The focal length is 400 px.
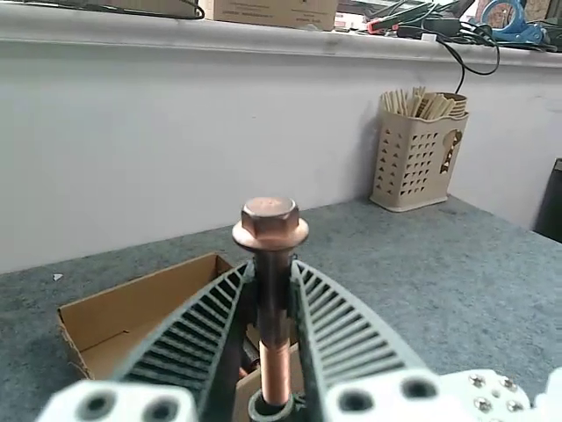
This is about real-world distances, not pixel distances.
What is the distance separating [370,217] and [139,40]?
41.8 cm

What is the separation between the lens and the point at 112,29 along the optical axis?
38.5 cm

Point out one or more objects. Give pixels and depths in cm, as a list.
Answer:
- copper bolt [272,290]: 12.4 cm

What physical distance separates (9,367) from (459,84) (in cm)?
76.4

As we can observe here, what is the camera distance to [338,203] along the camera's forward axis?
0.685m

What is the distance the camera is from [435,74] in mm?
697

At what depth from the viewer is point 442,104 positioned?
648 millimetres

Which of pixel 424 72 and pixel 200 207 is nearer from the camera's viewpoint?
pixel 200 207

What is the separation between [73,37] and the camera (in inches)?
14.68

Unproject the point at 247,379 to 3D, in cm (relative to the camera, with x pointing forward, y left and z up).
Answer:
(27.3, 2.3, -11.6)

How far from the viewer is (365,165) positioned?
0.693 meters

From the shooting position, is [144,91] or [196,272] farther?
[144,91]

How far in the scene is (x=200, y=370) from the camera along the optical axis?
8.7 cm

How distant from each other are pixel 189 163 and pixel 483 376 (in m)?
0.429

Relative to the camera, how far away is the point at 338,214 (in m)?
0.644

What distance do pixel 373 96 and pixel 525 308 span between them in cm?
37.2

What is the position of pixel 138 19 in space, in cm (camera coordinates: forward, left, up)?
(39.2, 14.1, 18.8)

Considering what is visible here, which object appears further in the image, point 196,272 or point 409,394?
point 196,272
